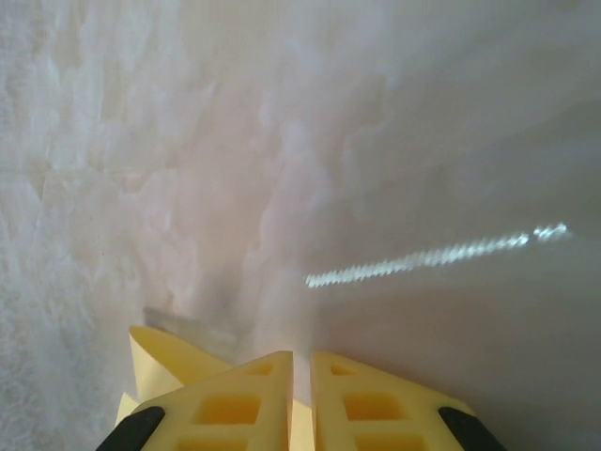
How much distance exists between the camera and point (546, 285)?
6.2cm

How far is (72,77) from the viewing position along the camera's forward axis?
17.0cm

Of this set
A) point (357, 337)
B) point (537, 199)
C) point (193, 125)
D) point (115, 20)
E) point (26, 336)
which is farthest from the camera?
point (26, 336)

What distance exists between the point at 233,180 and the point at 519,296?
0.078 metres

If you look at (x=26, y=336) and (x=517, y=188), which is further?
(x=26, y=336)

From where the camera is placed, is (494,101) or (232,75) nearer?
(494,101)

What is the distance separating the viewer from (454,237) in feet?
0.233

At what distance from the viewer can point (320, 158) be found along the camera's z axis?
88mm

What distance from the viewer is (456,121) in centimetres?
6.8

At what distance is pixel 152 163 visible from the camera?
13.5 centimetres

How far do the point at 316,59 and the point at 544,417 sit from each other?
3.37 inches

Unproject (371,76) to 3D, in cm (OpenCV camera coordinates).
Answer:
(1.5, -3.2, 7.8)

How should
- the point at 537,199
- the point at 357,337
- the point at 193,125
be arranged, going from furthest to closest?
the point at 193,125, the point at 357,337, the point at 537,199

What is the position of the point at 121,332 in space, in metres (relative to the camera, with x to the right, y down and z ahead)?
(-0.083, 0.048, 0.170)

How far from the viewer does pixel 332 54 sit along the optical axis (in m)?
0.083

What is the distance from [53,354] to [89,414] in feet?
0.188

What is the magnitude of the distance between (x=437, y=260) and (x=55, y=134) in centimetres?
20.3

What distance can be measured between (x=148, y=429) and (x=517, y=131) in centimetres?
7.7

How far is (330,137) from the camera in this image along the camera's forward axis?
8.6 centimetres

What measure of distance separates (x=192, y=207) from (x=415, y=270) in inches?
3.03

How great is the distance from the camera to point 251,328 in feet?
0.366

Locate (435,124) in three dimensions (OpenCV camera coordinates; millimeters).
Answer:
(26, -20, 71)
